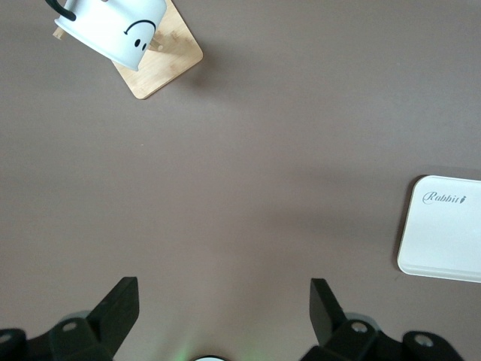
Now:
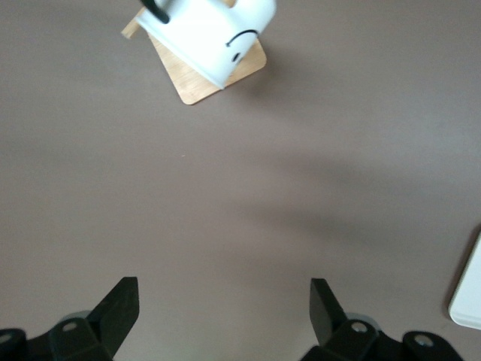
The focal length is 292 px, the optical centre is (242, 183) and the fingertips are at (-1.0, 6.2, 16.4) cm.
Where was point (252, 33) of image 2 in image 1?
[146, 23]
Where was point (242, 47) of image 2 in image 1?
[140, 34]
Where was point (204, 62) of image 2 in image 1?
[112, 49]
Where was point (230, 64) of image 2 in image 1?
[134, 48]
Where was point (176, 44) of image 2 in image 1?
[88, 38]
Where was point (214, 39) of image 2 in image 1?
[113, 29]
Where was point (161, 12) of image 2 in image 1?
[68, 12]
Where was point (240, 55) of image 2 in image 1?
[141, 41]
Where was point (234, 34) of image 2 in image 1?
[129, 25]
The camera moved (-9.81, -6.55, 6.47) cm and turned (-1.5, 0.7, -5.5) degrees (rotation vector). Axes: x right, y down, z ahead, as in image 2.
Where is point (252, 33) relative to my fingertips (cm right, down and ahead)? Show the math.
Match in image 1: (146, 23)
Lens distortion: small
Corrected for the turn = (146, 23) rotated by (1.5, -0.7, 5.5) degrees = (157, 3)
Disparity in x = 157 − 252 = -95 px
Pixels from centre = 157 − 242 = -85 px
Depth = (focal length × move right − pixels from centre × move ahead) ÷ disparity = (292 × (-9.81) − (-85) × 6.47) ÷ (-95) = (-2864.52 − (-549.95)) ÷ (-95) = -2314.57 ÷ (-95) = 24.4 cm
Right of the camera = (x − centre x) × depth ÷ focal length = (252 − 242) × 24.4 ÷ 292 = 0.8 cm
Down from the camera = (y − centre y) × depth ÷ focal length = (33 − 183) × 24.4 ÷ 292 = -12.5 cm
Offset = (right, down, depth) − fingertips = (0.8, -12.5, 24.4) − (-1.0, 6.2, 16.4) = (1.8, -18.7, 8.0) cm
Between the fingers? no
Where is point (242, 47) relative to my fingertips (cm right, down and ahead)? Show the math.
Match in image 1: (140, 34)
Lens distortion: small
Corrected for the turn = (140, 34) rotated by (1.5, -0.7, 5.5) degrees = (150, 14)
Disparity in x = 150 − 242 = -92 px
Pixels from centre = 150 − 242 = -92 px
Depth = (focal length × move right − pixels from centre × move ahead) ÷ disparity = (292 × (-9.81) − (-92) × 6.47) ÷ (-92) = (-2864.52 − (-595.24)) ÷ (-92) = -2269.28 ÷ (-92) = 24.7 cm
Right of the camera = (x − centre x) × depth ÷ focal length = (242 − 242) × 24.7 ÷ 292 = 0.0 cm
Down from the camera = (y − centre y) × depth ÷ focal length = (47 − 183) × 24.7 ÷ 292 = -11.5 cm
Offset = (right, down, depth) − fingertips = (0.0, -11.5, 24.7) − (-1.0, 6.2, 16.4) = (1.0, -17.7, 8.3) cm
Between the fingers? no
